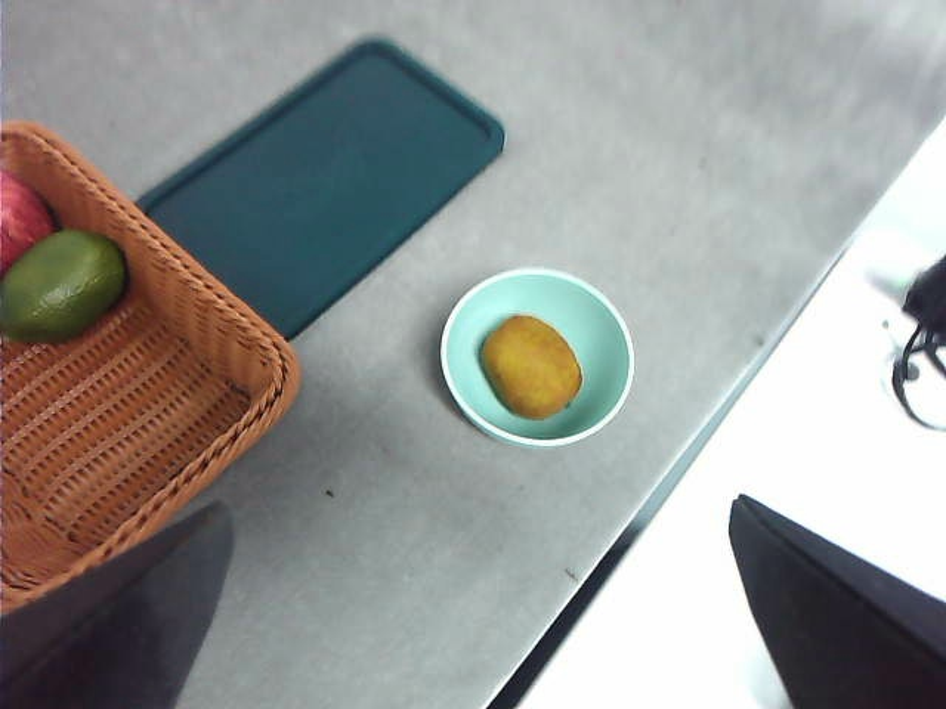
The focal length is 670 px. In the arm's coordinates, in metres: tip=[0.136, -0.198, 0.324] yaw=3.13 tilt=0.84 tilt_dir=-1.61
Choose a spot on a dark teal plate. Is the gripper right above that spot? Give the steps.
Dark teal plate: pixel (293, 207)
Spot straight below the gripper: (470, 649)
Gap right in the picture ≈ -0.137 m
Gap up in the picture ≈ 0.306 m
Picture right, in the arm's axes = (cos(yaw), sin(yaw)) = (cos(3.13), sin(3.13)) = (-1.000, 0.012)
Picture up, in the arm's axes = (-sin(yaw), cos(yaw)) = (-0.012, -1.000)
Move = gap right * picture right + gap up * picture up = -0.137 * (-1.000, 0.012) + 0.306 * (-0.012, -1.000) = (0.133, -0.308) m
Goal = tip + move = (0.136, -0.198) + (0.133, -0.308) = (0.269, -0.506) m
Distance to move = sqrt(0.133^2 + (-0.308)^2) = 0.335 m
Lined up (within 0.02 m)? 0.335 >= 0.02, so no
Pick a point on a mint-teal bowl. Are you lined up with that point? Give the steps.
Mint-teal bowl: pixel (559, 299)
Spot straight below the gripper: (470, 649)
Gap right in the picture ≈ 0.058 m
Gap up in the picture ≈ 0.218 m
Picture right, in the arm's axes = (cos(yaw), sin(yaw)) = (cos(3.13), sin(3.13)) = (-1.000, 0.012)
Picture up, in the arm's axes = (-sin(yaw), cos(yaw)) = (-0.012, -1.000)
Move = gap right * picture right + gap up * picture up = 0.058 * (-1.000, 0.012) + 0.218 * (-0.012, -1.000) = (-0.061, -0.217) m
Goal = tip + move = (0.136, -0.198) + (-0.061, -0.217) = (0.075, -0.415) m
Distance to move = sqrt((-0.061)^2 + (-0.217)^2) = 0.225 m
Lined up (within 0.02 m)? 0.225 >= 0.02, so no
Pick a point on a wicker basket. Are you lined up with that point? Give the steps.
Wicker basket: pixel (126, 417)
Spot straight below the gripper: (470, 649)
Gap right in the picture ≈ -0.219 m
Gap up in the picture ≈ 0.133 m
Picture right, in the arm's axes = (cos(yaw), sin(yaw)) = (cos(3.13), sin(3.13)) = (-1.000, 0.012)
Picture up, in the arm's axes = (-sin(yaw), cos(yaw)) = (-0.012, -1.000)
Move = gap right * picture right + gap up * picture up = -0.219 * (-1.000, 0.012) + 0.133 * (-0.012, -1.000) = (0.217, -0.136) m
Goal = tip + move = (0.136, -0.198) + (0.217, -0.136) = (0.353, -0.334) m
Distance to move = sqrt(0.217^2 + (-0.136)^2) = 0.256 m
Lined up (within 0.02 m)? 0.256 >= 0.02, so no
